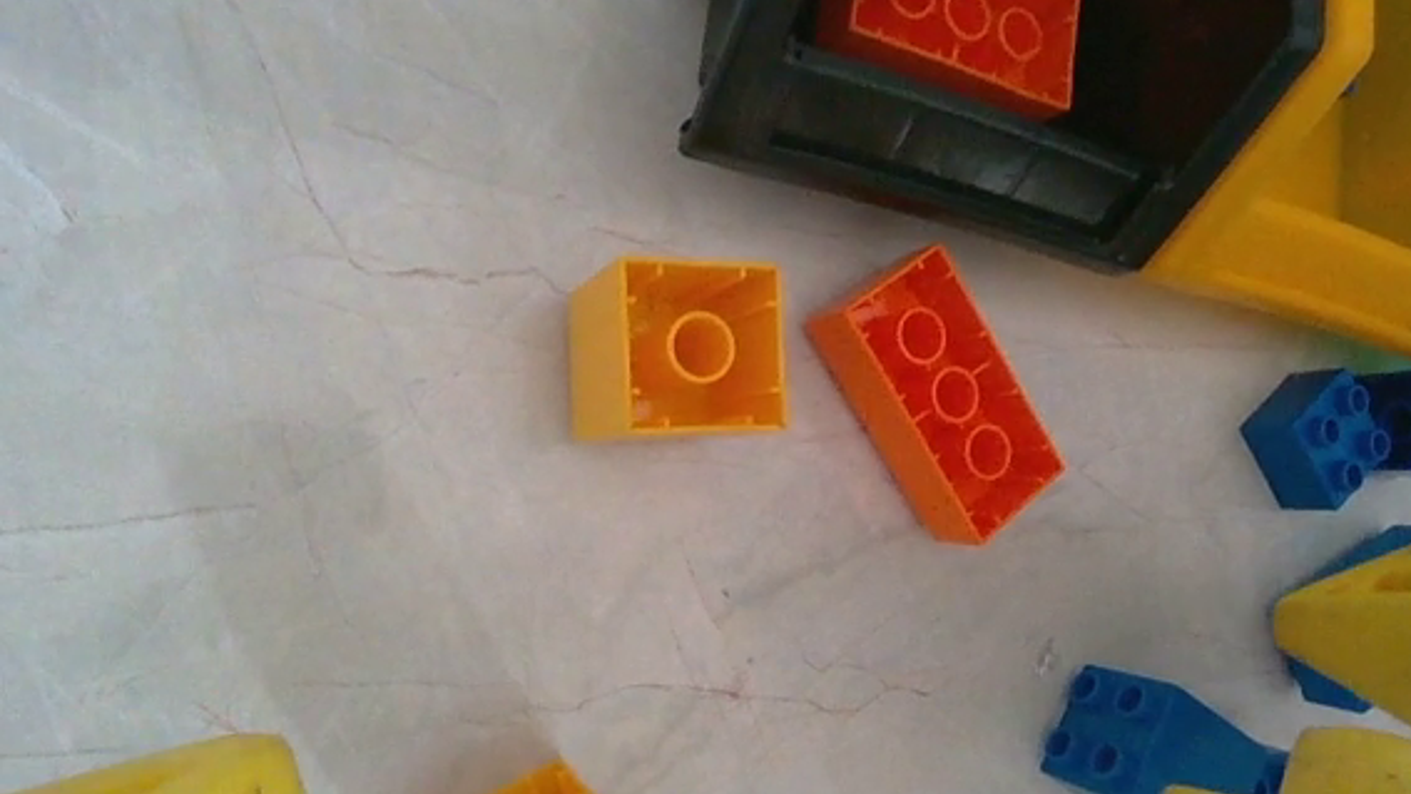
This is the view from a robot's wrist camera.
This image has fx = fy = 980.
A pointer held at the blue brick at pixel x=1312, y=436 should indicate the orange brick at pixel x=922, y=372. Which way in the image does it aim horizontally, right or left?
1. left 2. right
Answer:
1.
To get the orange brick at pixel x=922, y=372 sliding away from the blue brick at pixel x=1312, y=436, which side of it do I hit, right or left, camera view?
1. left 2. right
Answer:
2.
